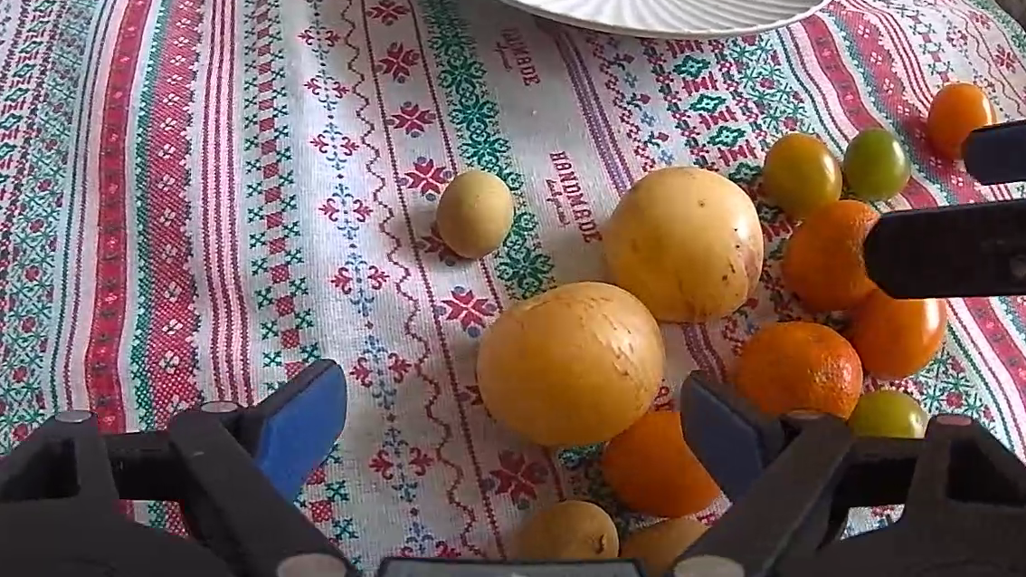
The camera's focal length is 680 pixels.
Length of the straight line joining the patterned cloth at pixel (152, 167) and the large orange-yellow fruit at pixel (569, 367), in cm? roughly 17.7 cm
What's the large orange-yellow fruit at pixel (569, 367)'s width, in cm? roughly 4.9 cm
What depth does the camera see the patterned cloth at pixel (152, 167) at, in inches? roughly 9.1 in
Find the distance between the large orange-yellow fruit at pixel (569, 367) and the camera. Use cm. roughly 16.0 cm
